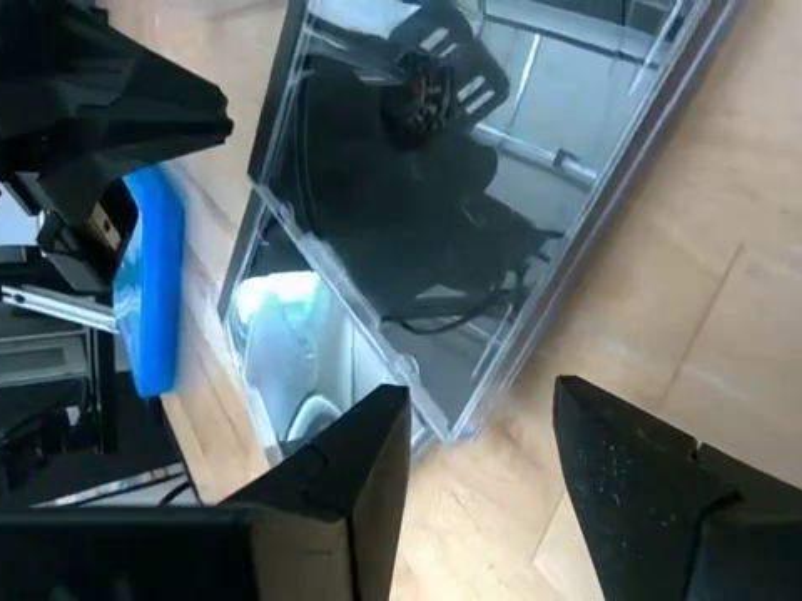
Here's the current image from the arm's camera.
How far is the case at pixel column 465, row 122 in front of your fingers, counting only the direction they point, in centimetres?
Approx. 5.0 cm
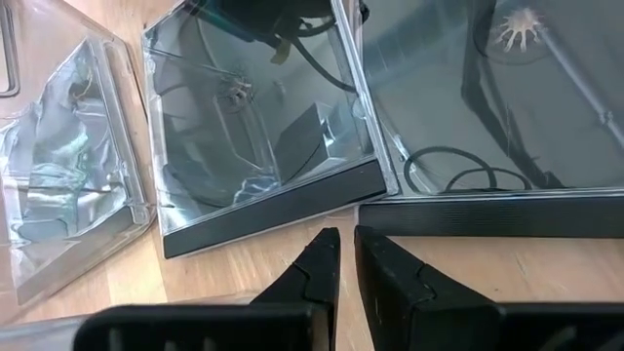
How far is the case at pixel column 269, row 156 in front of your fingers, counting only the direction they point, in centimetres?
Approx. 5.2 cm
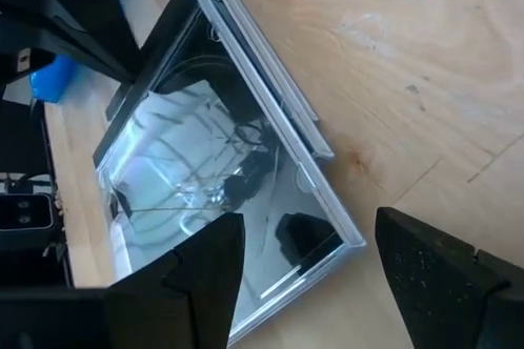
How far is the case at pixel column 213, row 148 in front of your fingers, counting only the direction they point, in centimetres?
Approx. 5.9 cm
